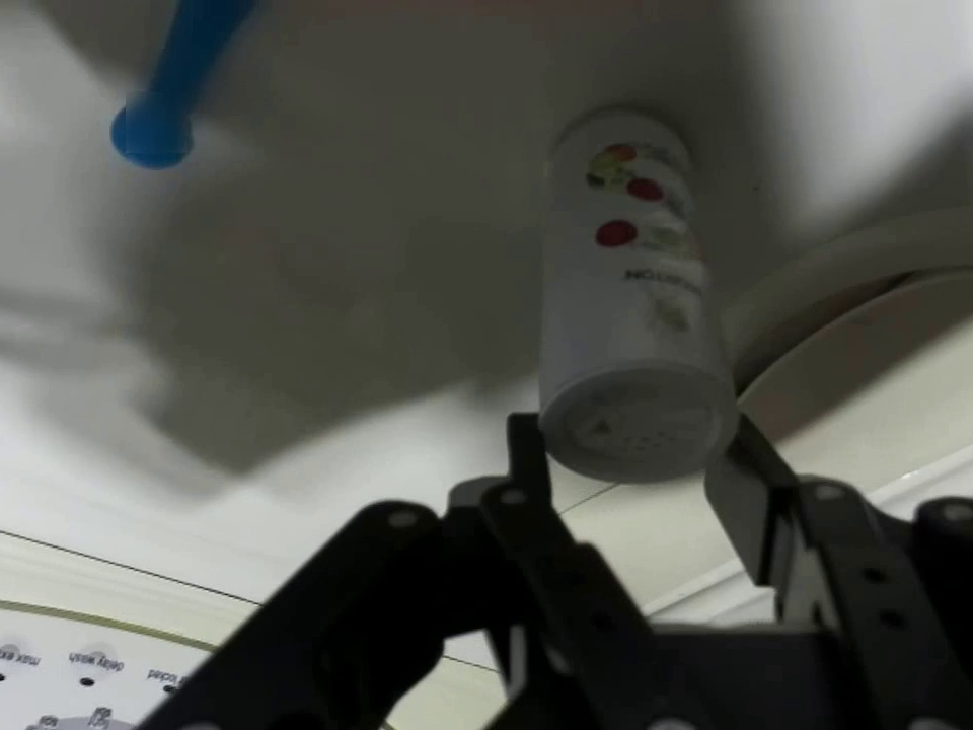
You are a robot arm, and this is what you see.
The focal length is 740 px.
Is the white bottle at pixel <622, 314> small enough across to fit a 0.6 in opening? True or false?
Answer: false
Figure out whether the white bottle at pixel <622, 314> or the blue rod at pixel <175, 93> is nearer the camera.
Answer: the white bottle
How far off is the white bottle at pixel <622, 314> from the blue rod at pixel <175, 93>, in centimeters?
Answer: ~12.4 cm
